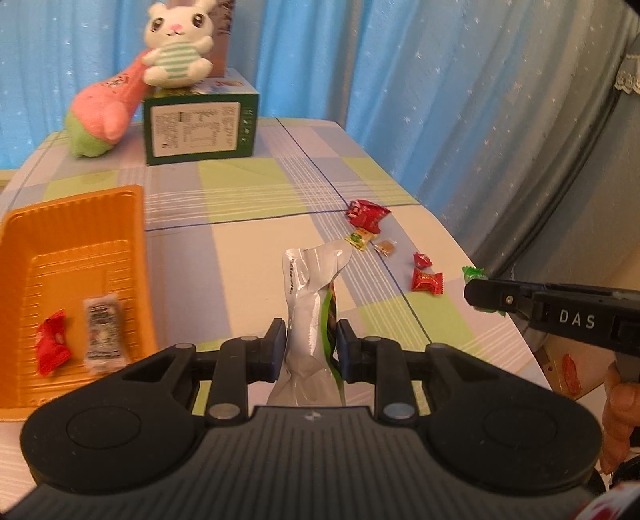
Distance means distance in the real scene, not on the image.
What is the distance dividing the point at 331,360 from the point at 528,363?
0.38 metres

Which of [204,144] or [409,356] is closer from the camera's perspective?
[409,356]

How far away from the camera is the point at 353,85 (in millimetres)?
756

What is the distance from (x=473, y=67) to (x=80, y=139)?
1060mm

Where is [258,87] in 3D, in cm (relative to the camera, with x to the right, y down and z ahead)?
(-14.8, -45.8, 72.1)

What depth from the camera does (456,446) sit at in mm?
45

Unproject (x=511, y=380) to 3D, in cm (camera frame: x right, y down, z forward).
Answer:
(5.4, 3.4, 6.3)

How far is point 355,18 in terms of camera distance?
561mm

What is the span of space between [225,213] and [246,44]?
0.48 metres

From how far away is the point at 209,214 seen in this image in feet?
1.33

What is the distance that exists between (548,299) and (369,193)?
441mm

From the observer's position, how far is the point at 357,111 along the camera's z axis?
83.1 cm

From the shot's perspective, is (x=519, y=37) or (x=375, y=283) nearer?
(x=375, y=283)

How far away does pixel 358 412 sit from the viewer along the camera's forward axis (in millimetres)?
60

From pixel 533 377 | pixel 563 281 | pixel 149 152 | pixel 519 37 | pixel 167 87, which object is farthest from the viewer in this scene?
pixel 563 281

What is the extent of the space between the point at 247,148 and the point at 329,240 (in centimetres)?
24.9

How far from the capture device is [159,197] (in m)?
0.41

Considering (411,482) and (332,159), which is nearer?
(411,482)

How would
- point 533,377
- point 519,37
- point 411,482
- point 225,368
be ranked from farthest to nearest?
point 519,37
point 533,377
point 225,368
point 411,482

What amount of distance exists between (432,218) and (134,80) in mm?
645

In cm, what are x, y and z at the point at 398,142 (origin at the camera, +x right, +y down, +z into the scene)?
(27.2, -35.5, 87.6)

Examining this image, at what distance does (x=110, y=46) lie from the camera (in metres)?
0.53

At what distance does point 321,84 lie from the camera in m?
0.75
